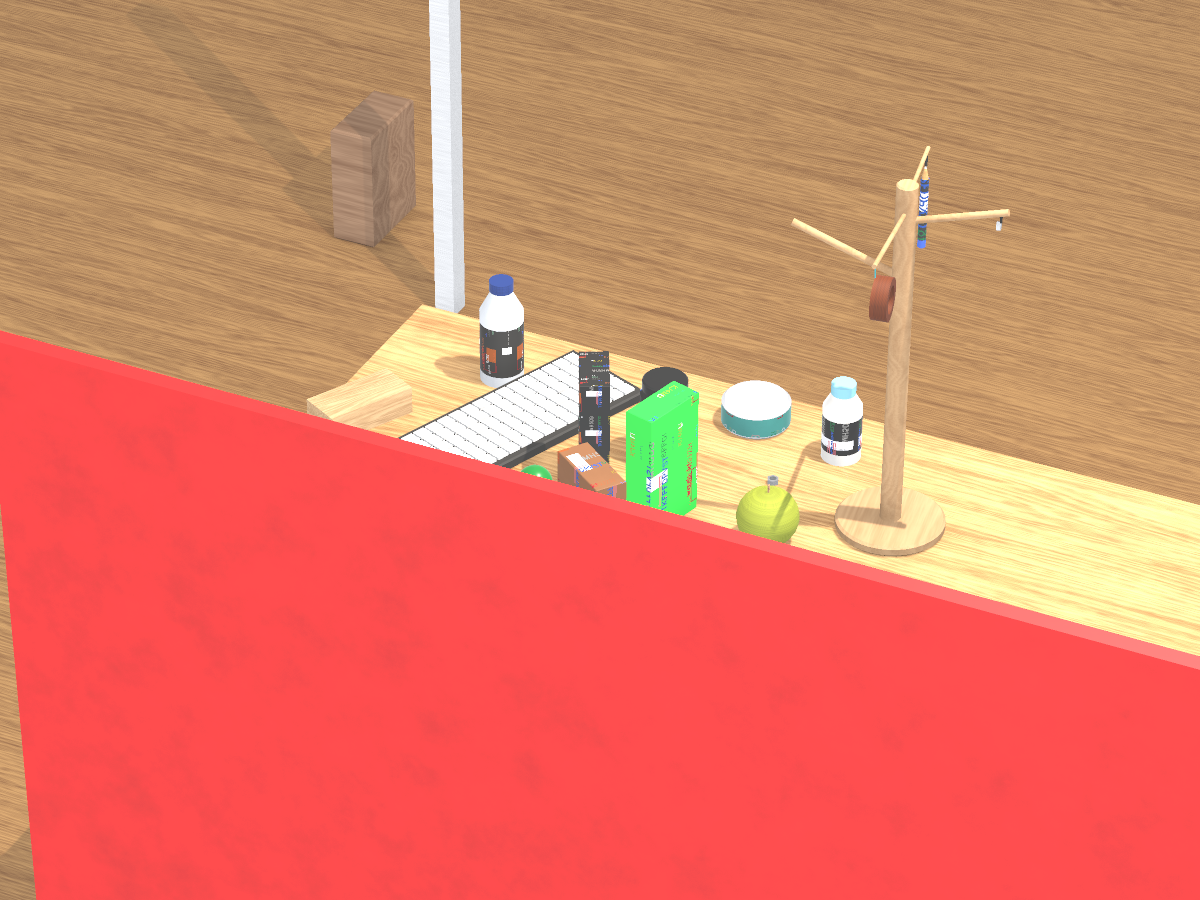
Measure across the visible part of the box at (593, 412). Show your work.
True size ≈ 11.3 cm
Edges: (593, 351), (593, 447)
Size in the image = 447 - 351 = 96 px
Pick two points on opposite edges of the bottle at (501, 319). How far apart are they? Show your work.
True size ≈ 14.3 cm
Edges: (501, 274), (501, 385)
Size in the image = 385 - 274 = 111 px
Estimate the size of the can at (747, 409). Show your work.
True size ≈ 8.3 cm
Edges: (721, 409), (790, 409)
Size in the image = 790 - 721 = 69 px
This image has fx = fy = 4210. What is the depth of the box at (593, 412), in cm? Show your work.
Distance = focal length × true size / size in the image = 4210 × 11.3 / 96 = 495.6 cm
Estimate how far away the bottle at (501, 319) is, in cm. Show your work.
Distance = focal length × true size / size in the image = 4210 × 14.3 / 111 = 542.4 cm
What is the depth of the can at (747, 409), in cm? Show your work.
Distance = focal length × true size / size in the image = 4210 × 8.3 / 69 = 506.4 cm
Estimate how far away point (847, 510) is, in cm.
493.8
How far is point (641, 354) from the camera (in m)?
6.73
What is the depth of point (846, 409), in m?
5.00
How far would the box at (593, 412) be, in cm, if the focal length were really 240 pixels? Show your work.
Distance = focal length × true size / size in the image = 240 × 11.3 / 96 = 28.2 cm
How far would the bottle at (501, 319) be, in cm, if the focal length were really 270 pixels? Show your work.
Distance = focal length × true size / size in the image = 270 × 14.3 / 111 = 34.8 cm
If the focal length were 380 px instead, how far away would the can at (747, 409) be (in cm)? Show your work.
Distance = focal length × true size / size in the image = 380 × 8.3 / 69 = 45.7 cm
